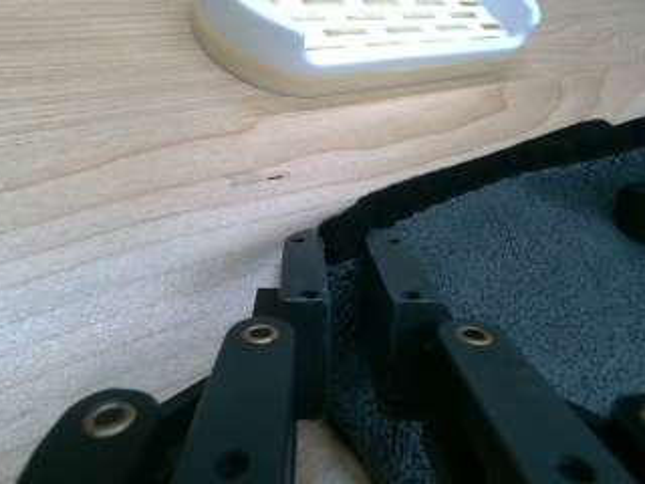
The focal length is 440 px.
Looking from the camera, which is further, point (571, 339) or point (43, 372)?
point (571, 339)

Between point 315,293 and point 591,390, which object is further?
point 591,390

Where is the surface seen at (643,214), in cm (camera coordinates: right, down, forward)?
(11.2, -0.9, 15.8)

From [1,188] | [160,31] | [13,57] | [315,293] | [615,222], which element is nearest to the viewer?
[315,293]

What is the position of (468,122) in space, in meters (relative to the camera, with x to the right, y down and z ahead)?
(0.062, -0.051, 0.188)

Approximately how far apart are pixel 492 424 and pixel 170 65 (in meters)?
0.140

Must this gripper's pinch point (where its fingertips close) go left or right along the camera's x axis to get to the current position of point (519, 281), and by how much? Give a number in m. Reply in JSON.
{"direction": "right", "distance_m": 0.055}

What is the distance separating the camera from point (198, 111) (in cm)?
13.6

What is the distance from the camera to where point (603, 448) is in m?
0.049

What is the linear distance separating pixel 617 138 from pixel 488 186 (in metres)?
0.045

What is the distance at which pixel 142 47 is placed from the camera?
0.466ft

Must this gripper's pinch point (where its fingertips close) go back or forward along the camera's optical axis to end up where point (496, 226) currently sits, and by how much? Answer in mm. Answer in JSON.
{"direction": "forward", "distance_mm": 34}

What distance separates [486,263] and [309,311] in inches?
3.02

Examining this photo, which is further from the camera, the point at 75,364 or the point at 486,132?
the point at 486,132

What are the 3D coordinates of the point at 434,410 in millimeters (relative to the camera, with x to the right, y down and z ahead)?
(18, 27, 72)

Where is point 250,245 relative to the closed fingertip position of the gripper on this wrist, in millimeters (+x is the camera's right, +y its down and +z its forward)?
(-23, -7, 4)

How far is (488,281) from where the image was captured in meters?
0.128

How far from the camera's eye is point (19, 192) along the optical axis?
4.01 inches

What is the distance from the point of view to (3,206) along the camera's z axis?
9.9 cm

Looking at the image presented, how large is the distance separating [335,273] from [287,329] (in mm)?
31

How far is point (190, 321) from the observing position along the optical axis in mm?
102

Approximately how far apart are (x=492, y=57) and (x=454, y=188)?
0.097 metres

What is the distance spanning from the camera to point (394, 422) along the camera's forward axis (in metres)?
0.086

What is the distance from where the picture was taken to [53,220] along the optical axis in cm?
10.2

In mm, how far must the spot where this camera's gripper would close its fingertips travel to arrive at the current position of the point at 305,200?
29

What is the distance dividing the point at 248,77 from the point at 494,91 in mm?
123

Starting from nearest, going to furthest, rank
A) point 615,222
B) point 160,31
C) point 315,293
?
point 315,293 → point 160,31 → point 615,222
